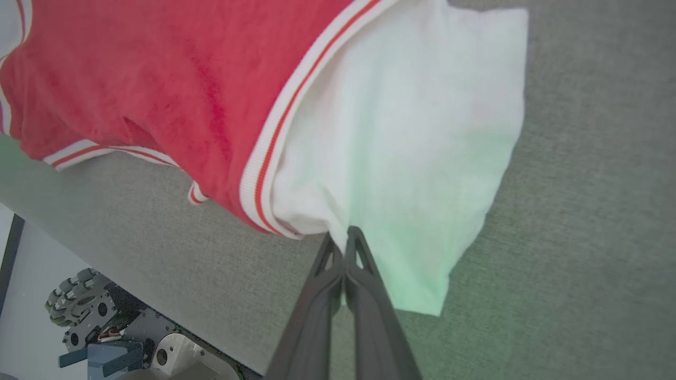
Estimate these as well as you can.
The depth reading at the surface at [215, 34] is 6in.
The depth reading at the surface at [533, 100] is 5in.
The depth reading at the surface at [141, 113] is 7in.
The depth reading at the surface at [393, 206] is 5in.
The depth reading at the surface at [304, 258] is 6in.
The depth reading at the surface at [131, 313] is 11in.
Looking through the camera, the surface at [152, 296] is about 7in away.
